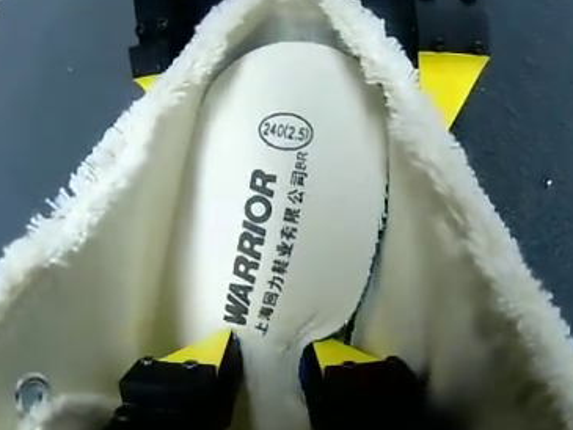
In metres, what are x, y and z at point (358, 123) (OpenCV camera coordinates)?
(0.021, -0.026, 0.091)

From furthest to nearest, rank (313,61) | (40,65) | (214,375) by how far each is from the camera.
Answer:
(40,65) > (313,61) > (214,375)

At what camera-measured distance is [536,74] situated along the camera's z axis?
0.320 feet

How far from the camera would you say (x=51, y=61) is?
0.175 metres

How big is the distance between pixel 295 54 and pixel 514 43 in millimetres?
95

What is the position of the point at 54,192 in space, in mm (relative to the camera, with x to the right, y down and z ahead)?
(-136, -13, 160)

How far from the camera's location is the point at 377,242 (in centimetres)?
9.1

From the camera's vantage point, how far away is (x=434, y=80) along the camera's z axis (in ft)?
0.259

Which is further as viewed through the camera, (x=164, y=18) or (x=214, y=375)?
(x=164, y=18)

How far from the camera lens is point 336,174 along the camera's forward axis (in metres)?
0.093

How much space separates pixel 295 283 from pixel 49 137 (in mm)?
180

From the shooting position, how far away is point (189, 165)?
10.0cm

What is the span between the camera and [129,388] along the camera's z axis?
6.6 cm

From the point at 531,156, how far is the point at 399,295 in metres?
0.077

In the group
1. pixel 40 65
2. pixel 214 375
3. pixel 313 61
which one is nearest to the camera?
pixel 214 375

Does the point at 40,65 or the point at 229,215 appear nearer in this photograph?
the point at 229,215

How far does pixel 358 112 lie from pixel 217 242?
0.057 meters

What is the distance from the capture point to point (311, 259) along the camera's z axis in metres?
0.094

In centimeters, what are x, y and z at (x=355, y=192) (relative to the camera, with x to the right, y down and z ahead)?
(1.9, -0.6, 9.2)

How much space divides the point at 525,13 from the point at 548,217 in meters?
0.091

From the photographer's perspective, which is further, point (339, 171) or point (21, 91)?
point (21, 91)

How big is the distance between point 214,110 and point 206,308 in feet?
0.205

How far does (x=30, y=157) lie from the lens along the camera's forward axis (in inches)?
6.74
